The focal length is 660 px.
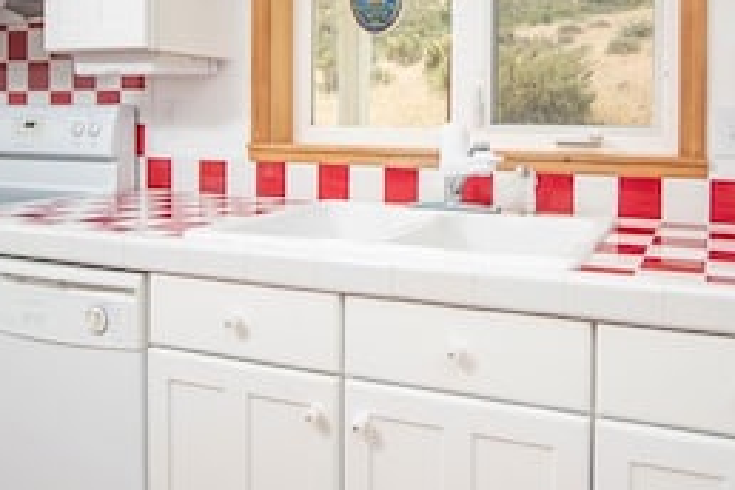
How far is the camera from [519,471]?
1128 mm

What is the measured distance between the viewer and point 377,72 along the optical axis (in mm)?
1993

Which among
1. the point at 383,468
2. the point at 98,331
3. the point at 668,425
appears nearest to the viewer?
the point at 668,425

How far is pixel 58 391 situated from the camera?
158 centimetres

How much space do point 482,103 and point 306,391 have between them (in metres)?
0.95

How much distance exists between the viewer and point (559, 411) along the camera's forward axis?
1081 millimetres

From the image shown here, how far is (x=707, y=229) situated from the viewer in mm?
1455

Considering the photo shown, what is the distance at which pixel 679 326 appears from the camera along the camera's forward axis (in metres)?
0.97

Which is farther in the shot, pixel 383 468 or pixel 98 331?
pixel 98 331

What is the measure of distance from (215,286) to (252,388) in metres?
0.21

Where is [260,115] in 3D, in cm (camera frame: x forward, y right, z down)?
(204, -31, -41)

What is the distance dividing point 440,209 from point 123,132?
1.11m

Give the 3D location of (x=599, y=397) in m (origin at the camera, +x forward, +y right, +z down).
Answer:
(1.04, 0.37, 0.23)

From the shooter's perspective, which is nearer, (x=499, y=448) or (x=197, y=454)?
(x=499, y=448)

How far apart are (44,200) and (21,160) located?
41 centimetres

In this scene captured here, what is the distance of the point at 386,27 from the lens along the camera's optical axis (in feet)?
6.37

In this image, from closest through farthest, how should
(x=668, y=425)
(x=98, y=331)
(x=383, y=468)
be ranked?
(x=668, y=425), (x=383, y=468), (x=98, y=331)

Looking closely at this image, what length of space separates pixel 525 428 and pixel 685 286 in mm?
344

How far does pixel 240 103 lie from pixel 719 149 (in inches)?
54.4

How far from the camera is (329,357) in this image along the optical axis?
4.13 feet

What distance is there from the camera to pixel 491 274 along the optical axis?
3.55ft

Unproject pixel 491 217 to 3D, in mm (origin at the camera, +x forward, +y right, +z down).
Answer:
(1618, 319, -78)
